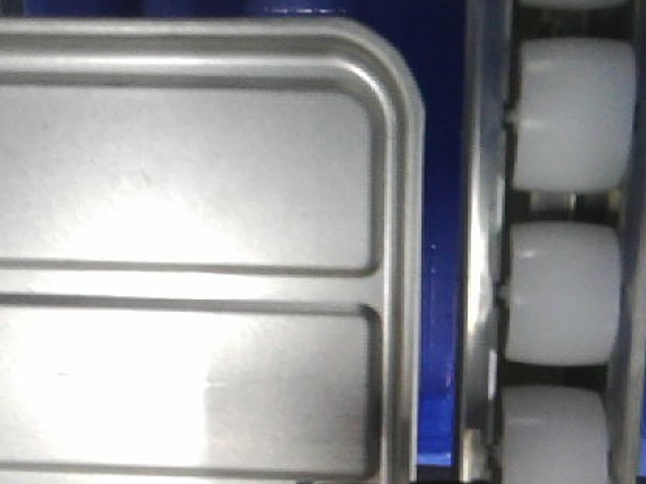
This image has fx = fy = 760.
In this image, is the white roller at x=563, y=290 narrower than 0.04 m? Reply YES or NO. YES.
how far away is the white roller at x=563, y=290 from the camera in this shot 0.163 m.
